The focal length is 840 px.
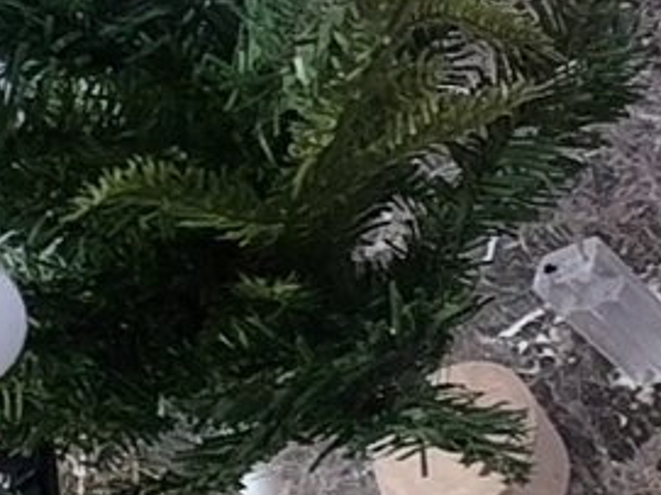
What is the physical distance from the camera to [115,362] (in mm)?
192

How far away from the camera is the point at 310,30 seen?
0.465ft

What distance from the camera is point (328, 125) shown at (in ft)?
0.516

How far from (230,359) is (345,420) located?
3.2 centimetres

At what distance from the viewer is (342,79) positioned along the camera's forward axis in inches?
5.51

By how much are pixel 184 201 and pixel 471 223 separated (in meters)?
0.108

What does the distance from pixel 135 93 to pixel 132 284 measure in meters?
0.045

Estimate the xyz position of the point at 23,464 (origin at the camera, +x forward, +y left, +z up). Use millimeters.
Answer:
(583, 226, -166)

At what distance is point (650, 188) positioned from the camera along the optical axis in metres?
0.442

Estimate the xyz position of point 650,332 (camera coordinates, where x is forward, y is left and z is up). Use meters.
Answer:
(0.322, -0.130, -0.035)

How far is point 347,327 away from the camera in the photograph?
207 millimetres

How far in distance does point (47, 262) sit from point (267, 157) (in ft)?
0.179

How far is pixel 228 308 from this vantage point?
205 millimetres

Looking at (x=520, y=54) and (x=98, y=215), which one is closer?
(x=98, y=215)

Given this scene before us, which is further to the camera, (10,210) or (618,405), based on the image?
(618,405)

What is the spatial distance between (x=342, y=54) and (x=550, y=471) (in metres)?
0.263

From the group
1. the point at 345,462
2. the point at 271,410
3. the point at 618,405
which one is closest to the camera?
the point at 271,410

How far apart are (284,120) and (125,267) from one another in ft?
0.171

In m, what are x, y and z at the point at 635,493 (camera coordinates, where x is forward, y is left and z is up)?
(0.336, -0.134, -0.105)

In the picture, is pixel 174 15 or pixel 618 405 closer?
pixel 174 15

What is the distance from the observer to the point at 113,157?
17.8 cm

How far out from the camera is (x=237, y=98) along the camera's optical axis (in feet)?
0.604

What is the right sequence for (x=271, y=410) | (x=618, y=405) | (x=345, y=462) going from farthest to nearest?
(x=345, y=462)
(x=618, y=405)
(x=271, y=410)
